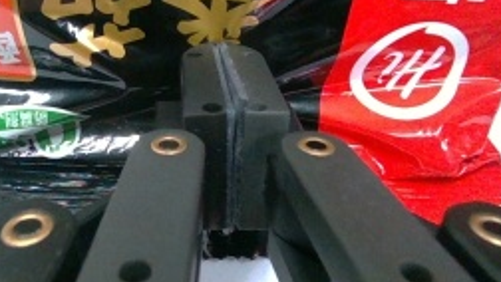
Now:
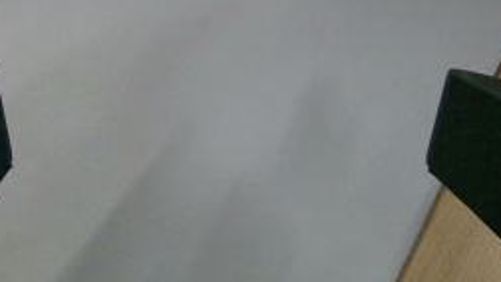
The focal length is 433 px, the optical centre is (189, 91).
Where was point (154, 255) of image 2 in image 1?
out of view
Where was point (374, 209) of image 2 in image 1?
out of view
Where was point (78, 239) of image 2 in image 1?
out of view
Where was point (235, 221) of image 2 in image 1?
out of view
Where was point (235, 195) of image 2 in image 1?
out of view
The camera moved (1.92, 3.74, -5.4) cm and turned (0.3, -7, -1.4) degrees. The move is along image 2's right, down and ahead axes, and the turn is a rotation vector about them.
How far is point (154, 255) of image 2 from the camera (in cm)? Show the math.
In image 1: out of view, so can't triangulate
Depth by eye: about 12.7 cm
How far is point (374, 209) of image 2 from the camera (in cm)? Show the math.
In image 1: out of view, so can't triangulate
Depth by eye: about 13.1 cm
